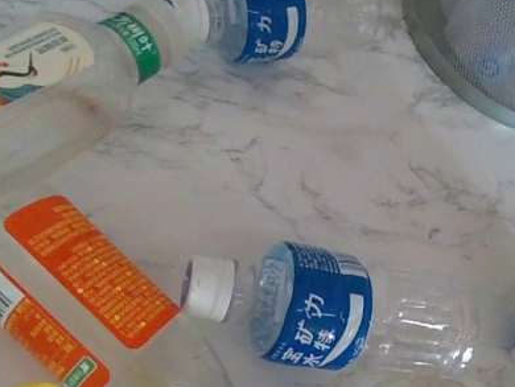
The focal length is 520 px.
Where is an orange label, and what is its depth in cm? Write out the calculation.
Position in the image: (49, 227)
Edge pixels: (28, 206), (157, 331)
Size in the image = √((157 - 28)² + (331 - 206)²) = 180 px
True size ≈ 7.4 cm
Depth = focal length · true size / size in the image = 520 · 7.4 / 180 = 21.4 cm
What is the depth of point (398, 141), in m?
0.42
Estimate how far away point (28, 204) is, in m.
0.21
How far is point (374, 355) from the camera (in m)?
0.27
